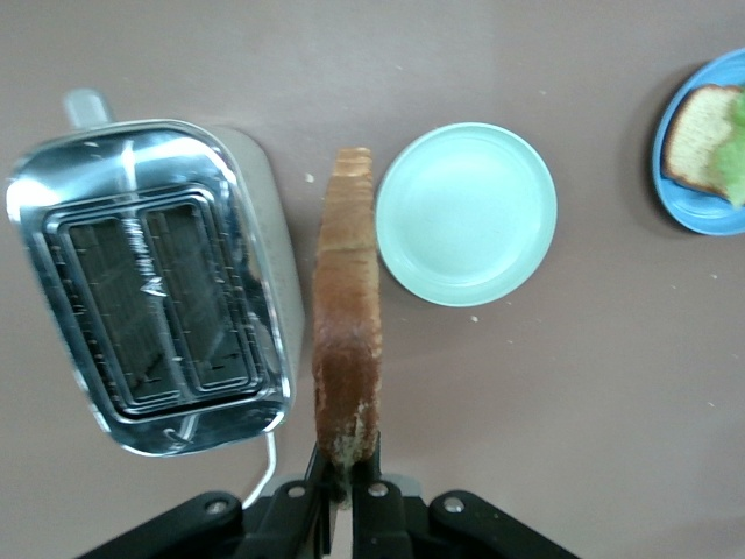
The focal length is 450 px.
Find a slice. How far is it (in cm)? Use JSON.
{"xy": [347, 305], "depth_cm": 12.5}
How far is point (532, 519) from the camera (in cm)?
65.9
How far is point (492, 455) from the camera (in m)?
0.616
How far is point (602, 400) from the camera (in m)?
0.606
